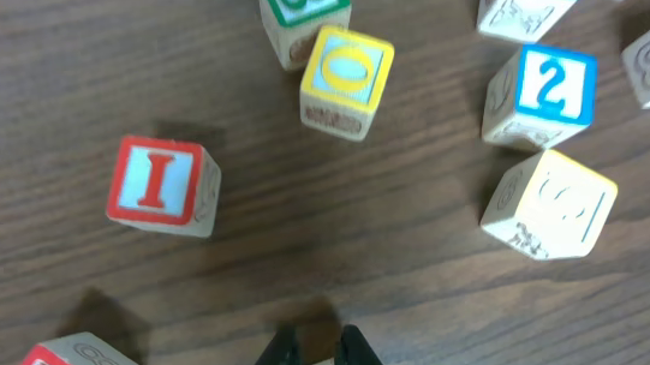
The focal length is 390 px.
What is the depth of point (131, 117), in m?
0.17
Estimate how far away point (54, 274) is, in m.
0.16
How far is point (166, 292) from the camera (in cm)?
15.8
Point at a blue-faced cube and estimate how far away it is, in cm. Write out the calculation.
Pixel: (540, 106)
Edge pixels: (487, 90), (594, 108)
Apparent span = √((594 − 487)² + (108 − 90)²) = 109 px
Actual span ≈ 4.1 cm
Distance from the camera = focal length × actual span ÷ apparent span = 390 × 4.1 ÷ 109 = 14.7 cm
